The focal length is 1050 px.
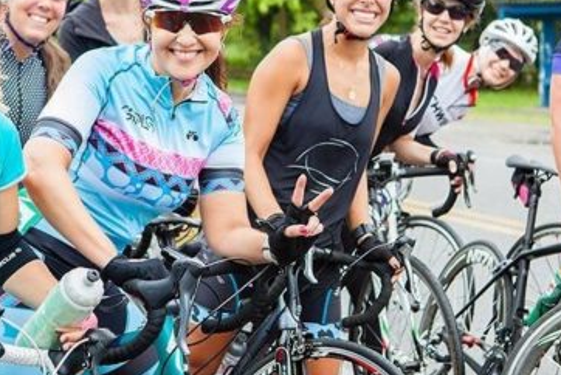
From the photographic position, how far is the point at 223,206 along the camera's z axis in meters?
3.40

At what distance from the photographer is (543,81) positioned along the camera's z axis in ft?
82.4

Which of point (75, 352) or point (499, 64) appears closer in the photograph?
point (75, 352)

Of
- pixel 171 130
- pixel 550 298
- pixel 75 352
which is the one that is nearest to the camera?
pixel 75 352

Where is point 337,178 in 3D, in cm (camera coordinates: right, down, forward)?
(21, -3, 381)

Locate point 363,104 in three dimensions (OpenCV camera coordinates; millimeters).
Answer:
(297, -297, 3758)

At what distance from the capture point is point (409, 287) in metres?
4.57

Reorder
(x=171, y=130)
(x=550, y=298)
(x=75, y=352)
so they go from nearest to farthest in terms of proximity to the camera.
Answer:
(x=75, y=352)
(x=171, y=130)
(x=550, y=298)

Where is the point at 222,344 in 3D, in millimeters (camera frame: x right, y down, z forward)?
(-206, 558, 3763)

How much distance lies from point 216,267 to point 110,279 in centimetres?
35

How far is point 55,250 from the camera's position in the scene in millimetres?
3271

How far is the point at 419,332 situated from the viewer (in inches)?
182

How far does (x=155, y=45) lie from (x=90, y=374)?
3.29ft

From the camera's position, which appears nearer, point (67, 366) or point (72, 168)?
point (67, 366)

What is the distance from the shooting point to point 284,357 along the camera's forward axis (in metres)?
3.37

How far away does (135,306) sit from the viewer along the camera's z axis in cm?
335

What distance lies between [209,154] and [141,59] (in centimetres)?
37

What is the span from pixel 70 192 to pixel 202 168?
515mm

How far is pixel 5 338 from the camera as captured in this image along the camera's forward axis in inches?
124

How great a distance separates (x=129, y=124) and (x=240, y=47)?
32.0 m

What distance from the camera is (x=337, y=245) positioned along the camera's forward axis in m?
3.94

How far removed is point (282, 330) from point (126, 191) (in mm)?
662

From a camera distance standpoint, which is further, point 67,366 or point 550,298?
point 550,298
